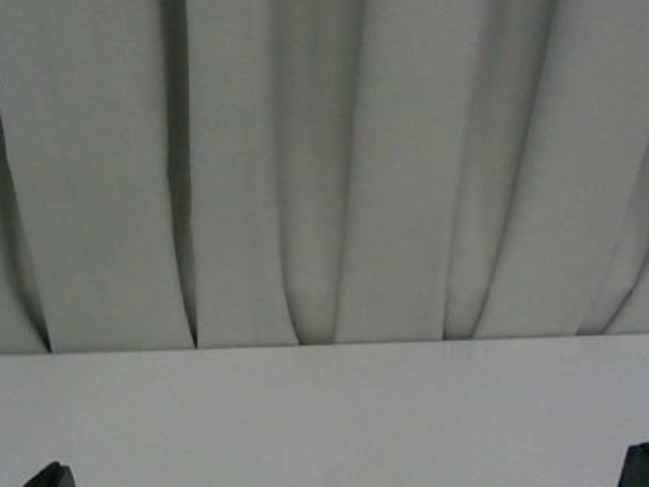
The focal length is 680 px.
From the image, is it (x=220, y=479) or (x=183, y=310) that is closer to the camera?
(x=220, y=479)

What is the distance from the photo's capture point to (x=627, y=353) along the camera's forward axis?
0.614 metres

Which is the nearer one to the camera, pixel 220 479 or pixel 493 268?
pixel 220 479

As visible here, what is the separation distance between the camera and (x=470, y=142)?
514 mm

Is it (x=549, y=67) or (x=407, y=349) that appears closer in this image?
(x=549, y=67)

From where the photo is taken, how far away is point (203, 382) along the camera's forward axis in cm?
54.4

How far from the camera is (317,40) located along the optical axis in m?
0.473

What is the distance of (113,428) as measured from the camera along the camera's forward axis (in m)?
0.488

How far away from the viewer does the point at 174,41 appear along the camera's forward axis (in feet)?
1.474

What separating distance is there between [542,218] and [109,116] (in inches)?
12.98

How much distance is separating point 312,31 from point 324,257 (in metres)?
0.175

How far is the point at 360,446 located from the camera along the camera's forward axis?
0.486 m

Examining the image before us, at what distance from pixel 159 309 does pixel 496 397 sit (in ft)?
0.925

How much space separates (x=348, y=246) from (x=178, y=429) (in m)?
0.192

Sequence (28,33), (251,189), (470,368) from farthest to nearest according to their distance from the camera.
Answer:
(470,368) → (251,189) → (28,33)

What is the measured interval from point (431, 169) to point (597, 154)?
119mm

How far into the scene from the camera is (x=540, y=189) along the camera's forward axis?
0.528m

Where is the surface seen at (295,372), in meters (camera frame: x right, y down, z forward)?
(-0.025, 0.108, 0.563)

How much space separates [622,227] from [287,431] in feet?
1.041

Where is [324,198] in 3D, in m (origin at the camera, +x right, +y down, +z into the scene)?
(-0.001, -0.034, 0.527)

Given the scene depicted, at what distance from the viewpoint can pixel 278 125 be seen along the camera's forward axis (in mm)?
482

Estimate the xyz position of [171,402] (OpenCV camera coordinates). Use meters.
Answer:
(-0.121, 0.125, 0.519)

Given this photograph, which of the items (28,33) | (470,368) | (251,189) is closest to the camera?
(28,33)
